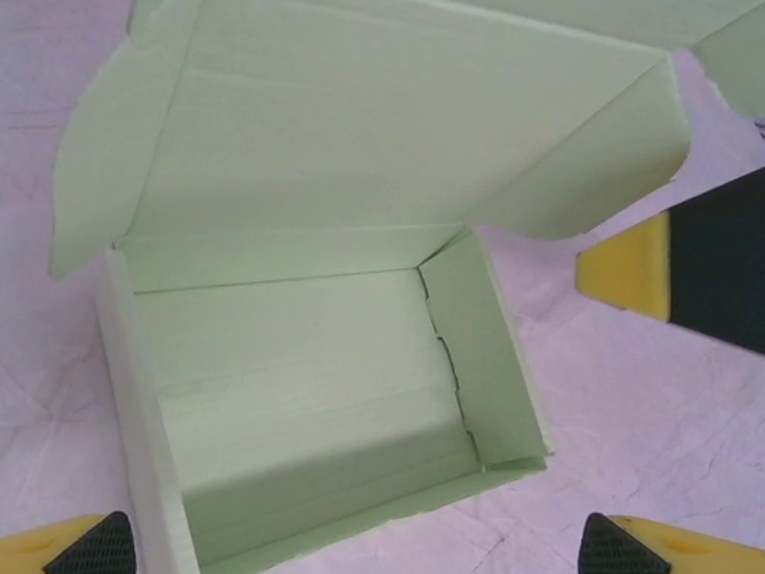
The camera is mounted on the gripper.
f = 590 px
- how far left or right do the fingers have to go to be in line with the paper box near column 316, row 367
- 0.015 meters left
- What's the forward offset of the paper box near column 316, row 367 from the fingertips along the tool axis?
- about 0.141 meters
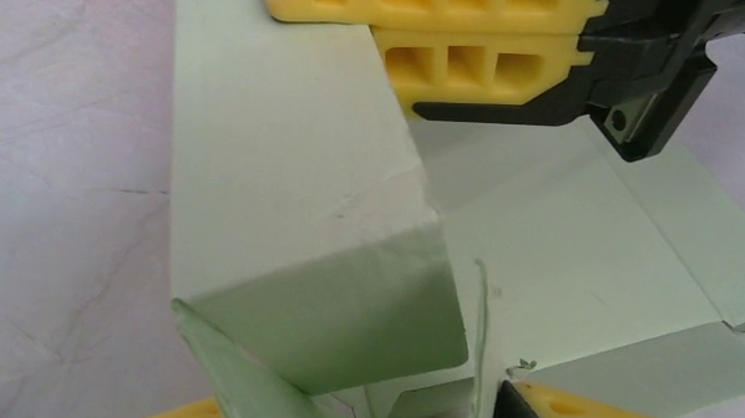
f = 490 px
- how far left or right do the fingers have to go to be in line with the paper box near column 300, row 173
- 0.014 meters left
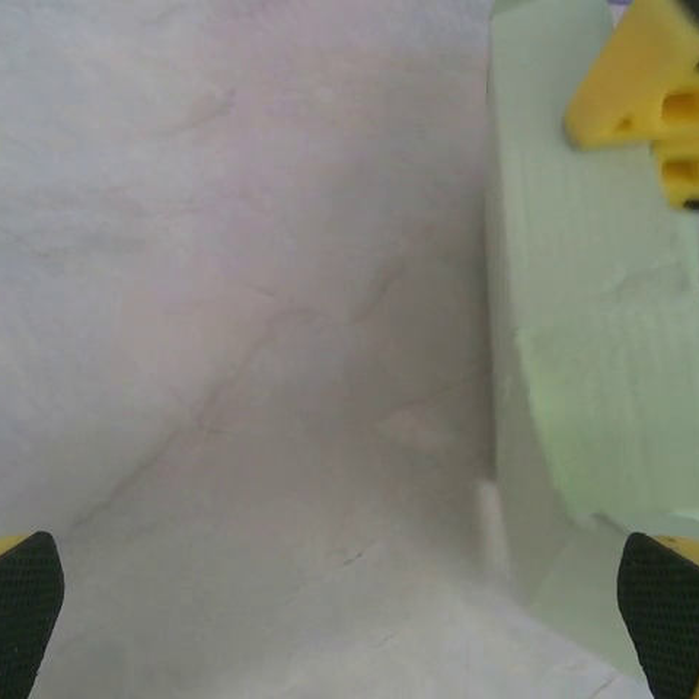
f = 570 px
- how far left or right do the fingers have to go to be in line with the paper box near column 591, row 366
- 0.059 meters right
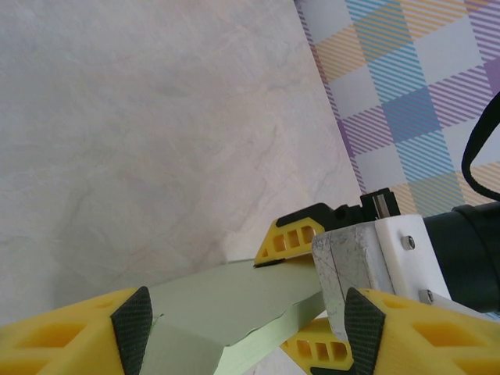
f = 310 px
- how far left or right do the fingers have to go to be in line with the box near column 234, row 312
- 0.006 meters left
